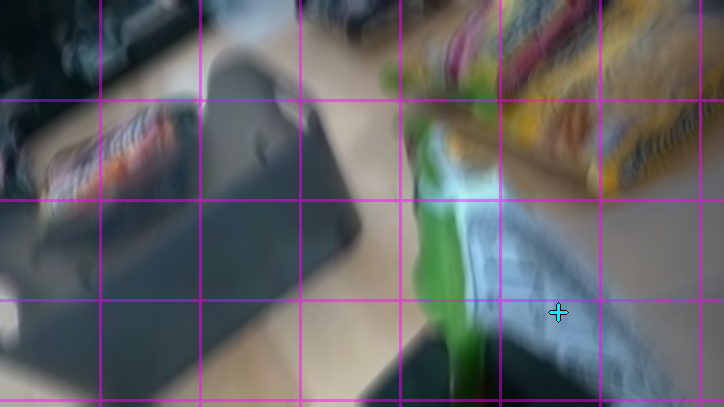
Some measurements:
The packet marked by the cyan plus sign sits 0.111 m from the camera.
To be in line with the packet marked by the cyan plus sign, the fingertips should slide 0.018 m right.
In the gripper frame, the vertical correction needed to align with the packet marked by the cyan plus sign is 0.006 m up.
